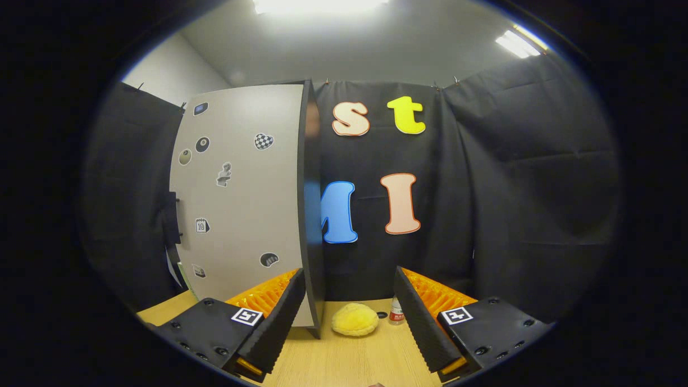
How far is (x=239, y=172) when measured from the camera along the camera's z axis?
1.239 feet

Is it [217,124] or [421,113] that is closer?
[217,124]

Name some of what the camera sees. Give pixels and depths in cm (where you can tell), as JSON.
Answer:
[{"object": "fluffy yellow slipper", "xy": [355, 319]}, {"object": "small clear bottle", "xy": [397, 312]}, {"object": "light wooden counter", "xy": [349, 365]}, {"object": "shoe cabinet", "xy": [242, 203], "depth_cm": 37.4}]

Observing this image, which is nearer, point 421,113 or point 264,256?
point 264,256

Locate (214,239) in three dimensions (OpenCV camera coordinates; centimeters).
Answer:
(-31.9, 12.5, 35.5)

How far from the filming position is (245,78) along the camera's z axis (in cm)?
118.9

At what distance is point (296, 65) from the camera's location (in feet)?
3.560

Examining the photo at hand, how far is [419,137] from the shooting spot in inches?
29.19

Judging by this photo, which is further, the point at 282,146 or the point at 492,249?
the point at 492,249

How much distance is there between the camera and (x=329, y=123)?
2.482 ft

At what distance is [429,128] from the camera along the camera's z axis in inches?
28.90

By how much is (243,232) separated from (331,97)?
767mm

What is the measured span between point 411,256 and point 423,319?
29.83 inches

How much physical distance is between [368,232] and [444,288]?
657 mm

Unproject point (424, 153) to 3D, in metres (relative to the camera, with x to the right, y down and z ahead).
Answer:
(0.349, -0.206, 0.735)

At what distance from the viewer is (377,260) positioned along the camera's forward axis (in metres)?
0.735

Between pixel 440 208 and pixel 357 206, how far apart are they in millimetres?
359

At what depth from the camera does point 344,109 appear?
2.504 feet
